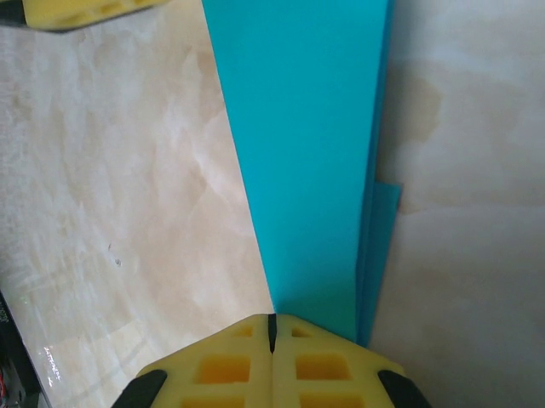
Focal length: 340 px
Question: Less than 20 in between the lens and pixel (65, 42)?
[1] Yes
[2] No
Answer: 1

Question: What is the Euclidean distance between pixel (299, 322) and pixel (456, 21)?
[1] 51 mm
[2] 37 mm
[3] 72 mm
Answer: 3

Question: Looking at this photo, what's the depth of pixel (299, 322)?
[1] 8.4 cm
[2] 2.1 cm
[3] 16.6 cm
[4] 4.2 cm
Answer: 1

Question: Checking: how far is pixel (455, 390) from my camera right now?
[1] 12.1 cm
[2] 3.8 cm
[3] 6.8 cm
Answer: 3

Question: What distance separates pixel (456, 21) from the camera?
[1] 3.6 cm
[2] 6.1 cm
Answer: 2

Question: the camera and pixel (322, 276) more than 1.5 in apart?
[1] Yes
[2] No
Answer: 1

